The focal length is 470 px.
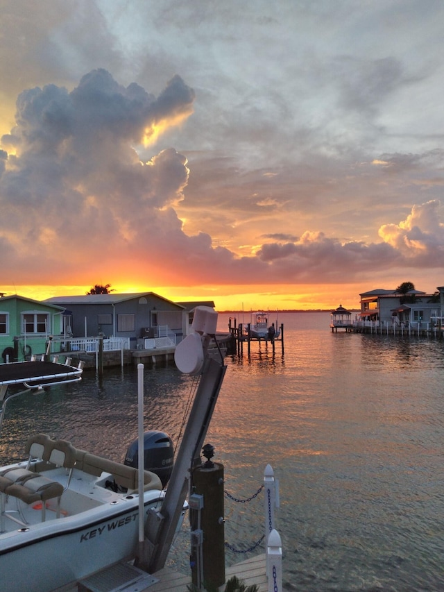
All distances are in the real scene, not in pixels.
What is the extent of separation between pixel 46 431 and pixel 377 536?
12642mm

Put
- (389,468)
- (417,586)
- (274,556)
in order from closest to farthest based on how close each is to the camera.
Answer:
(274,556) < (417,586) < (389,468)

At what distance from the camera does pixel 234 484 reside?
39.8ft

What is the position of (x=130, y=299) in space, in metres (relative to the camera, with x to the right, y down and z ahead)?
(-8.04, 0.30, 40.84)

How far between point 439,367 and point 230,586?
37.9 metres

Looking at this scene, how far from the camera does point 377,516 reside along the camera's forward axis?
10.3m

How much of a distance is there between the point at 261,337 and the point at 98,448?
44931 mm

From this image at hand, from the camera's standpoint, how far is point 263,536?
9219 mm

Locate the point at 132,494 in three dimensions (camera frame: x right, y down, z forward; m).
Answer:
(-1.40, 3.08, 7.26)

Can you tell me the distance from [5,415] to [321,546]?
15812 millimetres

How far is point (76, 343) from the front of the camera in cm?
3450

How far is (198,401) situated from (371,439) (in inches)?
490

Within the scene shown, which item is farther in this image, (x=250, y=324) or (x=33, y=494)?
(x=250, y=324)

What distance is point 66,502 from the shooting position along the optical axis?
7.48 metres

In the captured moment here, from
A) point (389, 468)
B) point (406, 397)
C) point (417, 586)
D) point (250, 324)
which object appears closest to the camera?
point (417, 586)

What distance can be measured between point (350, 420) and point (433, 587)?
12.6 meters

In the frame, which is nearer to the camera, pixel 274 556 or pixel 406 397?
pixel 274 556

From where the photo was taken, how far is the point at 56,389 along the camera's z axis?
27.0m

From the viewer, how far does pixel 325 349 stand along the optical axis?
63.2m

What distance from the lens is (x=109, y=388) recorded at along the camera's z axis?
2750 centimetres

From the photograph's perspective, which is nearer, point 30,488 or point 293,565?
point 30,488

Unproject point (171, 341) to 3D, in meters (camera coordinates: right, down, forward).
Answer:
(-4.58, 4.11, 41.94)

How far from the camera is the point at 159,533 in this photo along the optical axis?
6.28 metres
